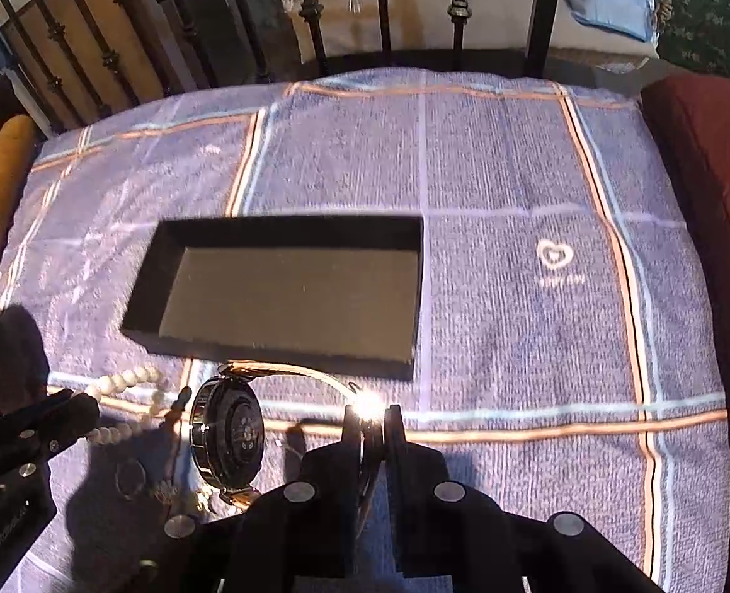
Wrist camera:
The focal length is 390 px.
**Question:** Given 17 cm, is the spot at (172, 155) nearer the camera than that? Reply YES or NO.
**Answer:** NO

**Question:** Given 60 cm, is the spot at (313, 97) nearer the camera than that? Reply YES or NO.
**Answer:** YES

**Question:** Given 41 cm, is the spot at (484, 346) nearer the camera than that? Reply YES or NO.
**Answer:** YES

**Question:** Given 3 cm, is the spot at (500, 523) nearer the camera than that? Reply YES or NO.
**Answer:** NO

